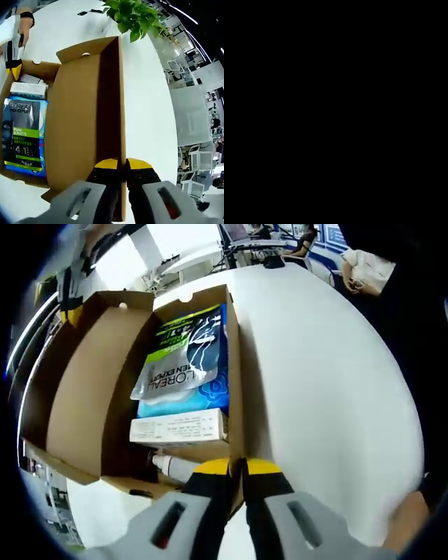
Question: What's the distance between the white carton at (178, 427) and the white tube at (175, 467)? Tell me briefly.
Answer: ~5.8 centimetres

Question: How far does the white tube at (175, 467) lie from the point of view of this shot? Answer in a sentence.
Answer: It's 14.0 centimetres away.

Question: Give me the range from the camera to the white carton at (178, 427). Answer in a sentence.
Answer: That's 11.9 centimetres.

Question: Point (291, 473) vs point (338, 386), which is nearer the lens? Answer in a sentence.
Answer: That would be point (291, 473).

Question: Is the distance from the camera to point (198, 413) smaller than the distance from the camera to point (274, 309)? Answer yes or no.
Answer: Yes.

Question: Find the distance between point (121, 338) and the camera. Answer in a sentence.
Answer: It's about 17.6 centimetres away.

